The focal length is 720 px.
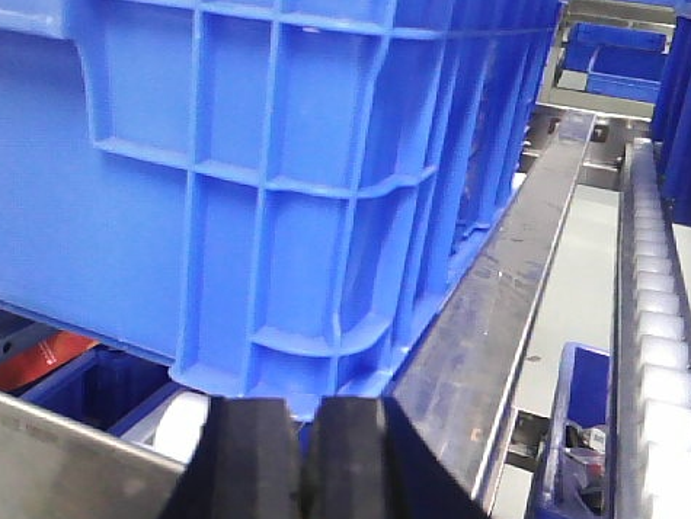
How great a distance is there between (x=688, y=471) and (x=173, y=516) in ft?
0.853

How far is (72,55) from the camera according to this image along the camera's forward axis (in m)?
0.238

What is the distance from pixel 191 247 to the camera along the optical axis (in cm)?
24.3

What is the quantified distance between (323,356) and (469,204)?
0.222 metres

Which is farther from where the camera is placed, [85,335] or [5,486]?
[85,335]

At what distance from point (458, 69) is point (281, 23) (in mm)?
100

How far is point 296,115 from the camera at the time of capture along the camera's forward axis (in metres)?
0.216

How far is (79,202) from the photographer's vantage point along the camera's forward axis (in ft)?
0.861

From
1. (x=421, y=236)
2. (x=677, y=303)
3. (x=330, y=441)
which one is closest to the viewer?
(x=330, y=441)

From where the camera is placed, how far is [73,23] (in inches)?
8.54

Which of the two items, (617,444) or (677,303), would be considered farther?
(677,303)

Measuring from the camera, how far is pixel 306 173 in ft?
0.731

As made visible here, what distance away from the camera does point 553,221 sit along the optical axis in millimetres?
483

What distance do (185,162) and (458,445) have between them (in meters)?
0.128

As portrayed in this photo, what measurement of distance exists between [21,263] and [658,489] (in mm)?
261

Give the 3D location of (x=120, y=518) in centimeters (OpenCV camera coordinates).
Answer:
(-6.5, 7.5, 20.5)

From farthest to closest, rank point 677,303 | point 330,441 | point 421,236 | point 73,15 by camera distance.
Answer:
point 677,303, point 421,236, point 73,15, point 330,441

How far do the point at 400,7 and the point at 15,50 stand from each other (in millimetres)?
138

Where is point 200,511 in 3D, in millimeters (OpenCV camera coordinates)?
(-17, 29, 83)

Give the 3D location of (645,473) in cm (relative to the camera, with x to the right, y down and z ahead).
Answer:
(11.4, 8.2, 28.6)

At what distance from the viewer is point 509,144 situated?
0.504 m

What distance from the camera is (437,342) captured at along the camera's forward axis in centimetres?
30.0

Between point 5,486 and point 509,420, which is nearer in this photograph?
point 5,486
